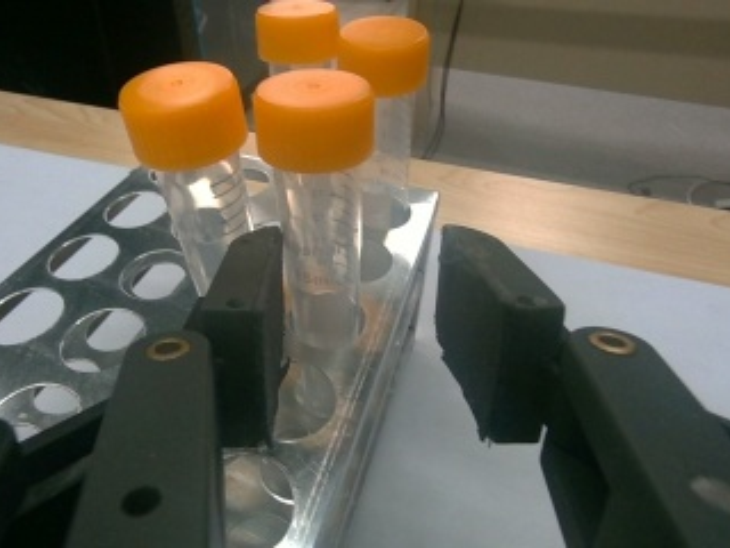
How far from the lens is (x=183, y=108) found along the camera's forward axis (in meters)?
0.079

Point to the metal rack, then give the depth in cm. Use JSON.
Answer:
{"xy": [71, 309], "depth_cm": 11.6}

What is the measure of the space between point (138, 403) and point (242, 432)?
0.88 inches

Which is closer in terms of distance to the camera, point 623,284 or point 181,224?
point 181,224

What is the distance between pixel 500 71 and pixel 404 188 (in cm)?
130.7

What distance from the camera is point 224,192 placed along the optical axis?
0.279 ft

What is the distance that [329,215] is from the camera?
0.082m

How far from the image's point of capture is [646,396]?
6.5 centimetres

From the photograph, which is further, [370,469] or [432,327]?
[432,327]

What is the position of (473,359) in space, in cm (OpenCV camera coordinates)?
(1.9, 1.5, 9.1)

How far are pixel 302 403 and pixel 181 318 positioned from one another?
0.036m

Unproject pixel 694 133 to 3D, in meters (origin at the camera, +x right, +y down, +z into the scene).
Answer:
(1.180, -0.505, 1.871)

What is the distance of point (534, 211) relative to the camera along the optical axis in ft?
1.034

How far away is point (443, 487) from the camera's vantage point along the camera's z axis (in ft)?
0.544

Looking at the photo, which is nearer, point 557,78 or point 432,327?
point 432,327

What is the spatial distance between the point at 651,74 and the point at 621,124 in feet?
2.469

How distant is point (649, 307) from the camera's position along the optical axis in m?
0.233

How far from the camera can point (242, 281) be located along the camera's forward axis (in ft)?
0.253
